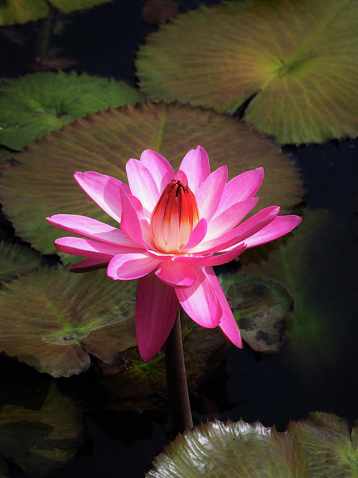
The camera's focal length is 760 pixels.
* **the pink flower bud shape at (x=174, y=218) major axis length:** 4.6 centimeters
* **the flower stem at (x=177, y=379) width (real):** 1.3 centimeters
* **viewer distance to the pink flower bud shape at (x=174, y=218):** 49.3 centimeters
